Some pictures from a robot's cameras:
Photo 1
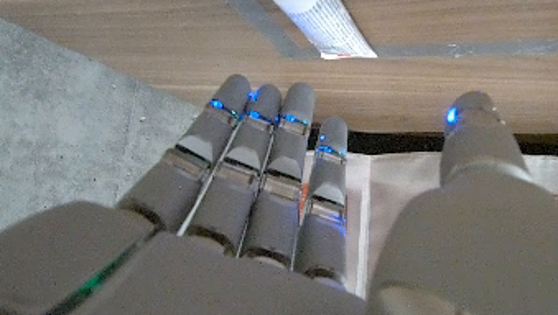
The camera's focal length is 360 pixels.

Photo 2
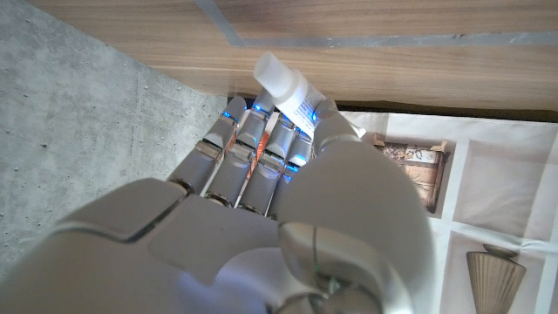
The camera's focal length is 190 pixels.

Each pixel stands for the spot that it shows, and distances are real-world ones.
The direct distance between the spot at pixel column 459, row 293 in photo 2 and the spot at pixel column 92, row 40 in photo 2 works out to 74.3 centimetres.
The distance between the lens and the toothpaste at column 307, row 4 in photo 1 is 16.2 centimetres.
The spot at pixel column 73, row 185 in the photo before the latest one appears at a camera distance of 38.8 centimetres.
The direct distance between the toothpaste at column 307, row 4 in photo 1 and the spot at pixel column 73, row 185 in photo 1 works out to 32.4 centimetres.
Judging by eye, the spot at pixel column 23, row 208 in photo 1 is 35.2 centimetres from the camera.
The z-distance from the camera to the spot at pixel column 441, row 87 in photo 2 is 28.6 centimetres.
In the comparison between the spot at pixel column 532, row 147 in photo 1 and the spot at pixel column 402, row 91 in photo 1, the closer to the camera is the spot at pixel column 402, row 91 in photo 1.
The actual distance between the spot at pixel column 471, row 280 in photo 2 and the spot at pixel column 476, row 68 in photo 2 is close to 35.9 centimetres.
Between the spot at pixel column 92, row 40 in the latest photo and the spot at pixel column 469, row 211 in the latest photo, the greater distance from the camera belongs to the spot at pixel column 469, row 211 in the latest photo.
